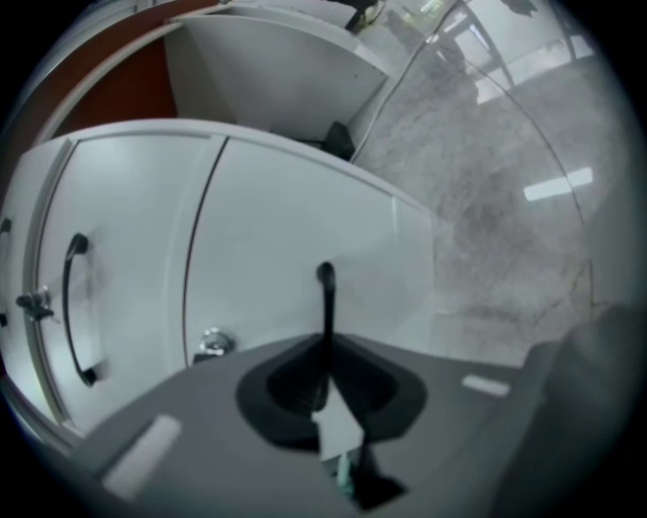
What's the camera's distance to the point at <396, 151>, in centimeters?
The depth is 27.1cm.
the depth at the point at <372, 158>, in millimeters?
The camera is 345mm from the point at <372, 158>.
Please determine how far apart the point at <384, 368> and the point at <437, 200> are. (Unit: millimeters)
The distance is about 245mm.
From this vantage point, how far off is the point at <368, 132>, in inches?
Looks like 14.1in.
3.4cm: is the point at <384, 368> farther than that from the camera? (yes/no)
Yes.
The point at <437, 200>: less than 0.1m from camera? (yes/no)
No.
